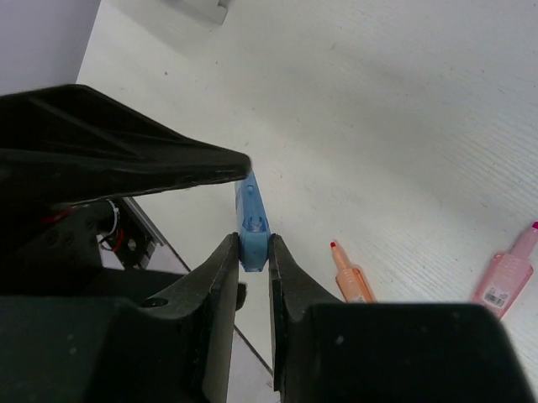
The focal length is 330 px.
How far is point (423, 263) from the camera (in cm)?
30.7
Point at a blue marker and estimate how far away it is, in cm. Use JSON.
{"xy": [253, 224], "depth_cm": 14.3}
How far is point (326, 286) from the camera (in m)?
0.36
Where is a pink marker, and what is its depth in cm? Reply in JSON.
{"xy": [508, 272], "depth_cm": 26.0}
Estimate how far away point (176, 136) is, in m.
0.13
